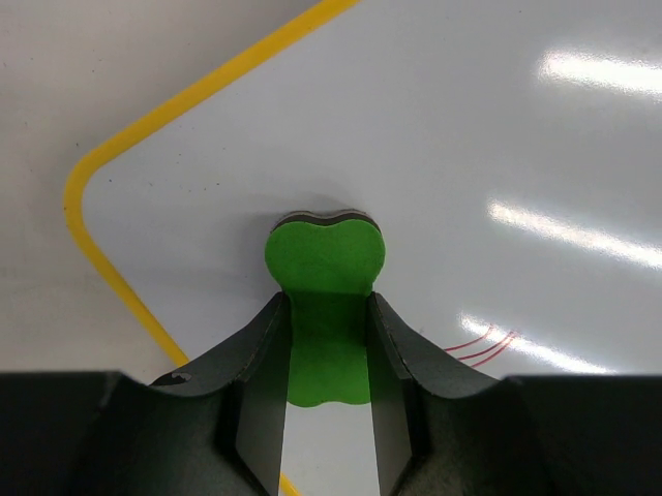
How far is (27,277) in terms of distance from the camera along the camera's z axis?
0.15 metres

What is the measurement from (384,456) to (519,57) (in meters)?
0.12

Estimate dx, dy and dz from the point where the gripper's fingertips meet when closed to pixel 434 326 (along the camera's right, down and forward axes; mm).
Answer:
(41, 11, 8)

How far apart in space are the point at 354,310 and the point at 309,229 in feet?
0.10

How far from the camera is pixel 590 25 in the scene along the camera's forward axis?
4.97 inches

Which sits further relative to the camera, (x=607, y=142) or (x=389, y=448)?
(x=607, y=142)

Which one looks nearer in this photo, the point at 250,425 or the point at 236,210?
the point at 250,425

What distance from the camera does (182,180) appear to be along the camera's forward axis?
0.13 metres

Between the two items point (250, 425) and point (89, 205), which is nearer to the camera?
point (250, 425)

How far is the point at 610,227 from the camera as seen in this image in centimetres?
14.9

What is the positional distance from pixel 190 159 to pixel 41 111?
0.238 feet

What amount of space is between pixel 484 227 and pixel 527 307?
0.04 m

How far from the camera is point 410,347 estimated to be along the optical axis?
0.306 feet

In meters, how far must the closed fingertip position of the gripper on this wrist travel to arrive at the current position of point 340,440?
0.06

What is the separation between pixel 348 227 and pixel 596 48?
0.10m

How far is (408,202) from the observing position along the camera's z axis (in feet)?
0.47

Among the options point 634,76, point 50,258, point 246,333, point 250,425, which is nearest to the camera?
point 250,425

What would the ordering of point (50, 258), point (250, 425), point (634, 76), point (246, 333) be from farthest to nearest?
1. point (50, 258)
2. point (634, 76)
3. point (246, 333)
4. point (250, 425)

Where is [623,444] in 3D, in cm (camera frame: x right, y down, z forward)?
(2.3, 1.5, 3.2)

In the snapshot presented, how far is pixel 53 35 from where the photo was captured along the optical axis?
156 mm

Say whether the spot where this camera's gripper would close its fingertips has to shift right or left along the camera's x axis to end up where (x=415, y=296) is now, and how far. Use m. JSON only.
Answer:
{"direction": "right", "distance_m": 0.032}

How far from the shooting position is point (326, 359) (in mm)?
137

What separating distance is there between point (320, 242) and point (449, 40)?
0.07m

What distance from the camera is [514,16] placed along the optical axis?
125 mm

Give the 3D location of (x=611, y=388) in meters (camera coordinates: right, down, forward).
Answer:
(0.024, 0.011, 0.034)

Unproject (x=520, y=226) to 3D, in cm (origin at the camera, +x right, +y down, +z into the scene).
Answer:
(6.8, -1.0, 14.7)

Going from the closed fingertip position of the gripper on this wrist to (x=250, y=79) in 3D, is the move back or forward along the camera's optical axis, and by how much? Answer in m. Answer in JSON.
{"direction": "back", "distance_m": 0.023}
